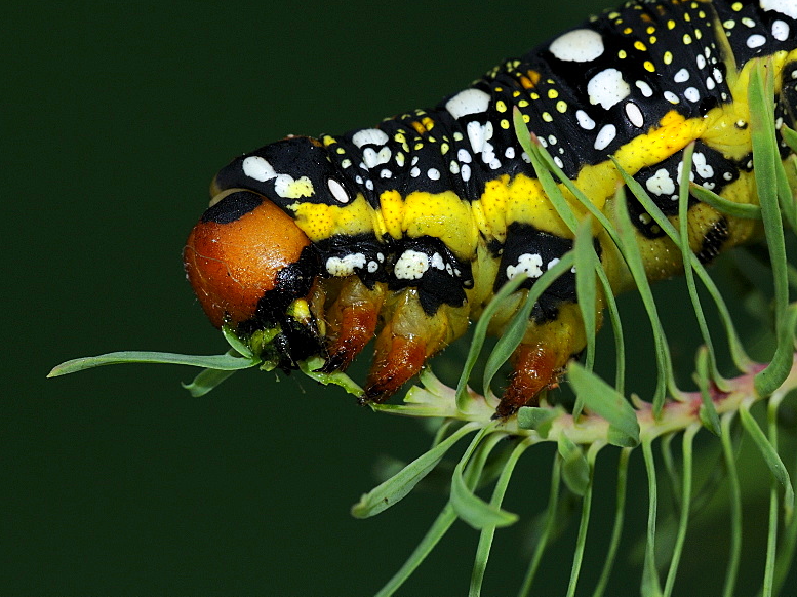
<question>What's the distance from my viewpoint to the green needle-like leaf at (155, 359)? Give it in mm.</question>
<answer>About 57 millimetres.</answer>
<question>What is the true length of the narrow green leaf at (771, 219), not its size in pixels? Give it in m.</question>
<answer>It comes to about 0.014 metres.</answer>
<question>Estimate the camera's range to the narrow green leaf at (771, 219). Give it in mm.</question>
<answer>57 millimetres from the camera.</answer>
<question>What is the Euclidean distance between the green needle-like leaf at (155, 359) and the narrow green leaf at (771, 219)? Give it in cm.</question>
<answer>They're about 2.7 centimetres apart.</answer>
